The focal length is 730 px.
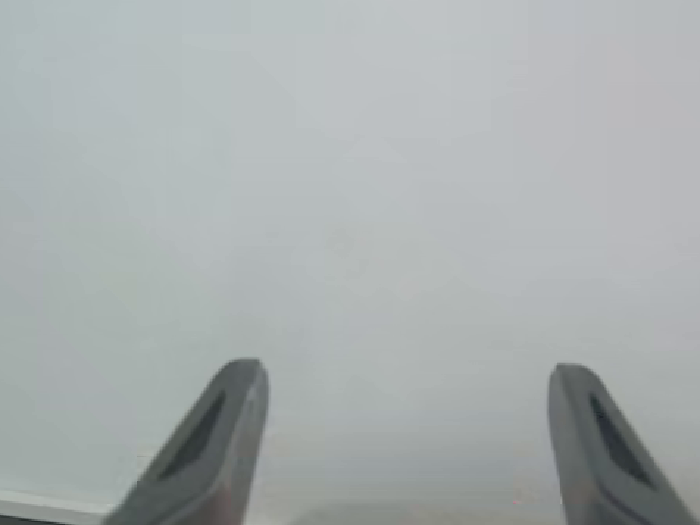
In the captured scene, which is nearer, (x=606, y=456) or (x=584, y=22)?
(x=606, y=456)

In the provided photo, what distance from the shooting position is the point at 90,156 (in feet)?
2.016

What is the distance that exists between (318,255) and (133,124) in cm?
17.8

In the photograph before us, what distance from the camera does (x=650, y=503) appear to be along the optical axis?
75 millimetres

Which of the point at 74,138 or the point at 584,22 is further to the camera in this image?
the point at 74,138

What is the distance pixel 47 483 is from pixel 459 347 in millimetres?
465

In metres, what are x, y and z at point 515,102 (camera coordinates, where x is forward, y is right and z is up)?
(0.552, 0.126, 0.122)

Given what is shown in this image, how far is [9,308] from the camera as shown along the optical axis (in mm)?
685

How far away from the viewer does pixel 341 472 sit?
72.6cm

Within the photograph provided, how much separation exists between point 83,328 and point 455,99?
39.7 cm

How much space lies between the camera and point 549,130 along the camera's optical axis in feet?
1.831

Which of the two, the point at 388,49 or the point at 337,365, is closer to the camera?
the point at 388,49

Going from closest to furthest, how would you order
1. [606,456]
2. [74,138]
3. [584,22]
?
[606,456], [584,22], [74,138]

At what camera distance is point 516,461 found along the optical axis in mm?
695

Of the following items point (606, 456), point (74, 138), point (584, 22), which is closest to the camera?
point (606, 456)

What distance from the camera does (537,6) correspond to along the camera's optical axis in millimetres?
524

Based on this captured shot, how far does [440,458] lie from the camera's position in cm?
70.4

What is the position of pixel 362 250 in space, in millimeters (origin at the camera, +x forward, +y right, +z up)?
(620, 11, 10)

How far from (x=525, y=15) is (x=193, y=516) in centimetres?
51.3

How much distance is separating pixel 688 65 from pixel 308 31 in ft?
0.923

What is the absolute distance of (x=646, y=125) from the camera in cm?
54.5

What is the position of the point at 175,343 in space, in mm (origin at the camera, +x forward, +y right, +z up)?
(680, -161, -76)

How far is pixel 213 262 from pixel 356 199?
0.458 feet
